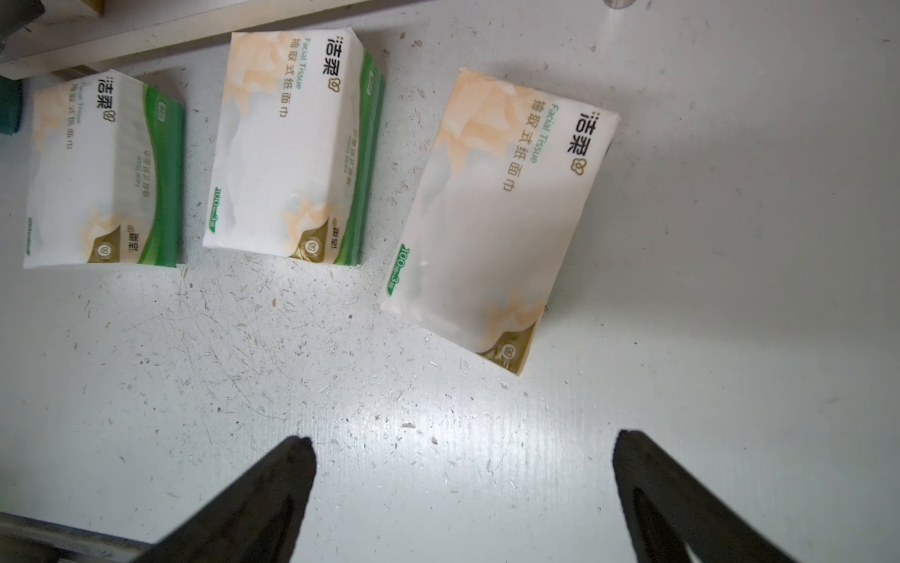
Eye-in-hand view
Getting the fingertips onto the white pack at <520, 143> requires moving 3 cm right, 7 cm up and 12 cm forward.
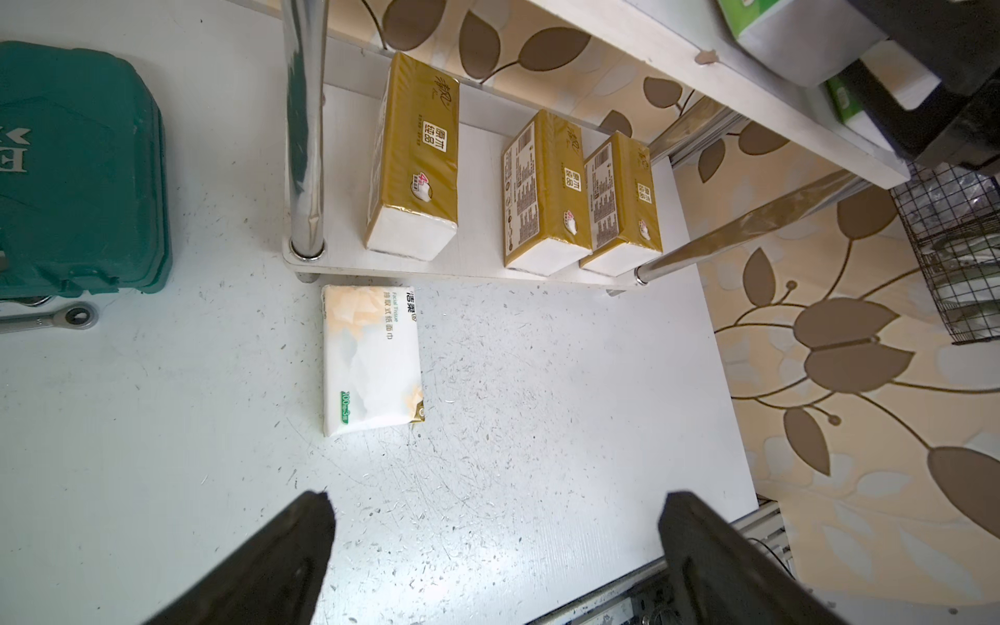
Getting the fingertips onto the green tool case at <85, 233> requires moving 31 cm left, 2 cm up and 19 cm forward.
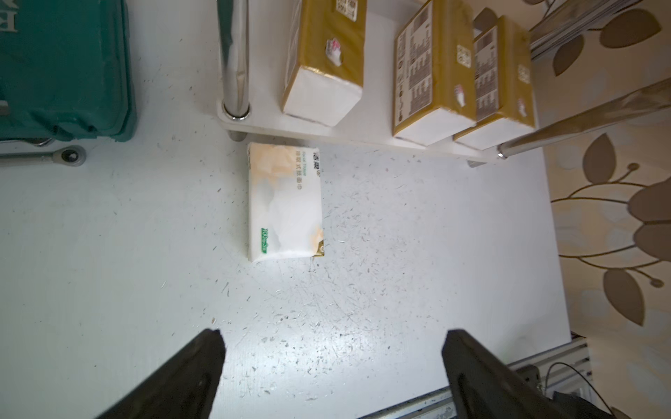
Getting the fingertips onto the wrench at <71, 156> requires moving 29 cm left, 2 cm up and 19 cm forward.
